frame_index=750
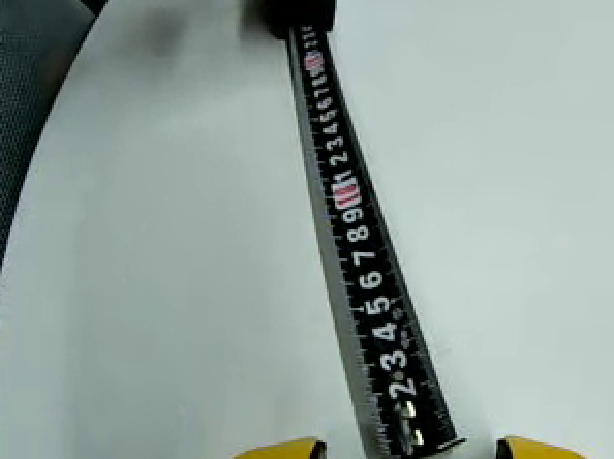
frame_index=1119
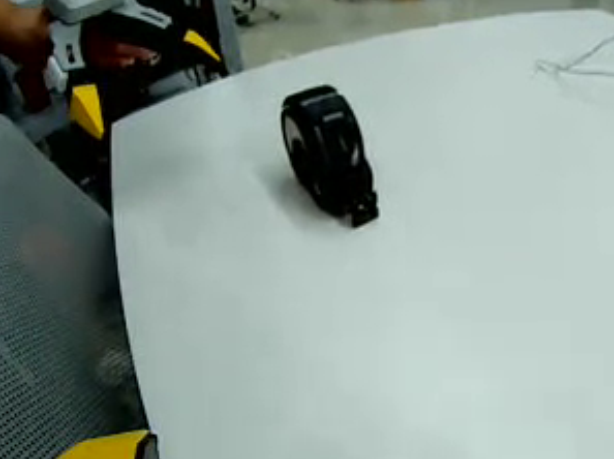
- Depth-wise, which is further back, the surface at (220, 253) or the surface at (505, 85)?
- the surface at (505, 85)
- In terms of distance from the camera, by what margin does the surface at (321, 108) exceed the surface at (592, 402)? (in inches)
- by 5.6 inches
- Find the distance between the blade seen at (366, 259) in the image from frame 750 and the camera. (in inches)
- Roughly 6.4 inches from the viewpoint.
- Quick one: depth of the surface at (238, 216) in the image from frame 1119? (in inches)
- I'd estimate 13.7 inches.
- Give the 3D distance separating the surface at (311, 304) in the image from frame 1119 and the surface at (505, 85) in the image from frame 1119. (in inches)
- approx 14.0 inches
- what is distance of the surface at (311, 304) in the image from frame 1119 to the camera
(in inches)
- Looks like 10.6 inches.
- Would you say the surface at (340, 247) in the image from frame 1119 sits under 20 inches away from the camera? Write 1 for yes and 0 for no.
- 1
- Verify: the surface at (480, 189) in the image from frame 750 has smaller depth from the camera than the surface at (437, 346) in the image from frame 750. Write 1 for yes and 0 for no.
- 0
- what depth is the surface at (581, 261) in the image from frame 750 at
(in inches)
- That's 5.8 inches.
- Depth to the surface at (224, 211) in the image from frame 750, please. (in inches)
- It's roughly 7.4 inches from the lens.
